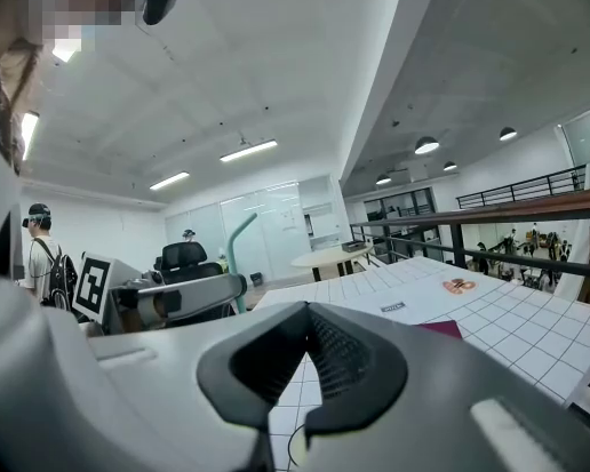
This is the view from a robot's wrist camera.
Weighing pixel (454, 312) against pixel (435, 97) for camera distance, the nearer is pixel (454, 312).
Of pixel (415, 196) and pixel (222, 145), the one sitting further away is pixel (415, 196).
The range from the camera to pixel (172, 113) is 2.45 metres.
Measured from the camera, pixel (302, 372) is 0.36 metres away.
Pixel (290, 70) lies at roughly 2.09 metres from the camera.
